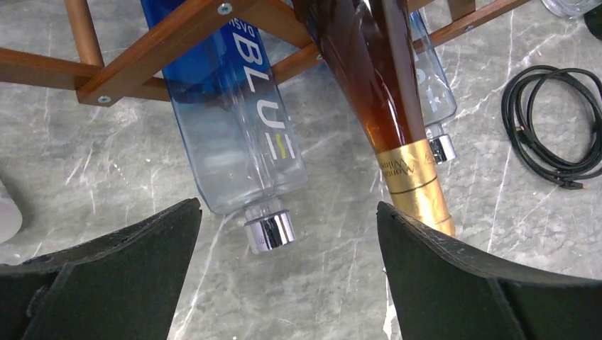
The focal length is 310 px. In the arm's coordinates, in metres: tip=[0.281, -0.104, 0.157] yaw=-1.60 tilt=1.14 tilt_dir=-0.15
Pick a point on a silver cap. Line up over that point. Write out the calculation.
Silver cap: pixel (270, 234)
Spot straight below the gripper: (266, 217)
Gap right in the image ≈ 0.004 m
Gap up in the image ≈ -0.010 m
Image right, in the arm's axes = (cos(yaw), sin(yaw)) = (cos(-1.60), sin(-1.60)) = (-0.029, -1.000)
Image up, in the arm's axes = (-sin(yaw), cos(yaw)) = (1.000, -0.029)
Move = gap right × image right + gap up × image up = 0.004 × (-0.029, -1.000) + (-0.010) × (1.000, -0.029) = (-0.010, -0.004) m
Target = tip + move = (0.281, -0.104) + (-0.010, -0.004) = (0.271, -0.108) m
Length of the move = √((-0.010)² + (-0.004)²) = 0.011 m
Lined up to begin with (within 0.02 m)? 0.011 < 0.02, so yes
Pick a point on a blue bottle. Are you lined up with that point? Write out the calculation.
Blue bottle: pixel (235, 124)
Spot straight below the gripper: (266, 217)
Gap right in the image ≈ -0.026 m
Gap up in the image ≈ 0.055 m
Image right, in the arm's axes = (cos(yaw), sin(yaw)) = (cos(-1.60), sin(-1.60)) = (-0.029, -1.000)
Image up, in the arm's axes = (-sin(yaw), cos(yaw)) = (1.000, -0.029)
Move = gap right × image right + gap up × image up = -0.026 × (-0.029, -1.000) + 0.055 × (1.000, -0.029) = (0.056, 0.024) m
Target = tip + move = (0.281, -0.104) + (0.056, 0.024) = (0.337, -0.080) m
Length of the move = √(0.056² + 0.024²) = 0.061 m
Lined up (within 0.02 m)? 0.061 ≥ 0.02, so no
